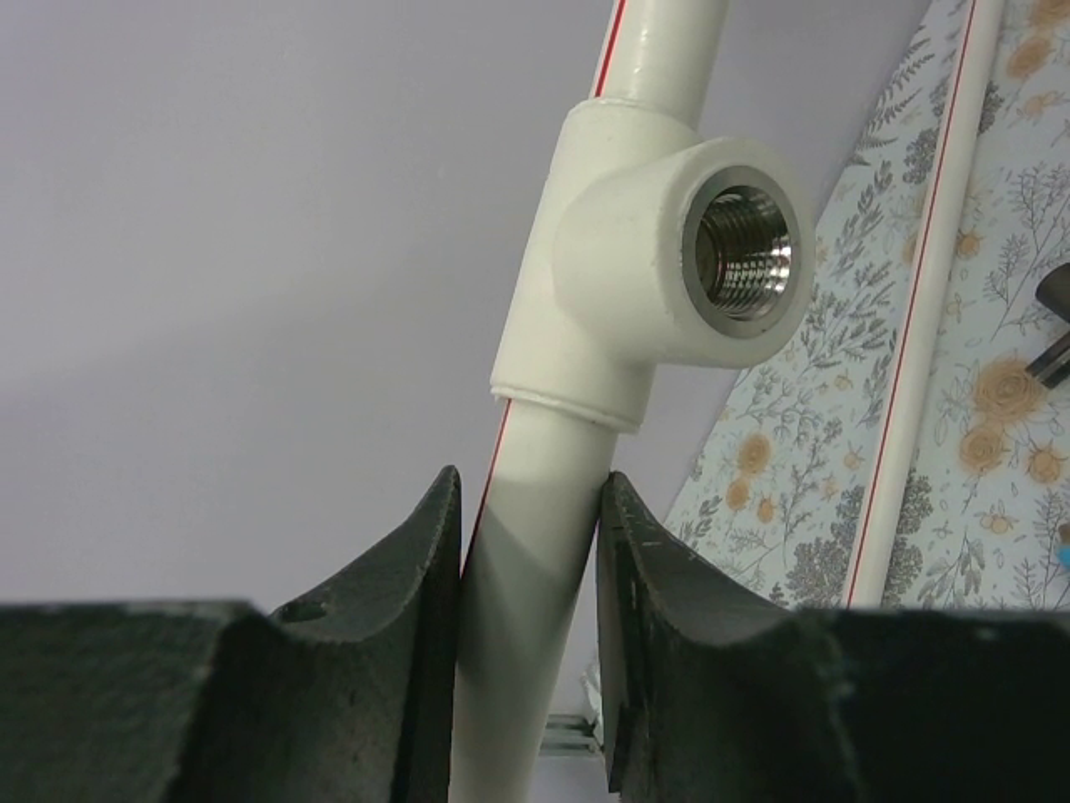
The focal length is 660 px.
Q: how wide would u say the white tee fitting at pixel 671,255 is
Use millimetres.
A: about 55 mm
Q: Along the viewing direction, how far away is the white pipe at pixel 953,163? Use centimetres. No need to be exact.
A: about 49 cm
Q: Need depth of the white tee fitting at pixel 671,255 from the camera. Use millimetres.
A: about 103 mm
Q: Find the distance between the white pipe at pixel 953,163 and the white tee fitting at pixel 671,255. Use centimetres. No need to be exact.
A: about 51 cm
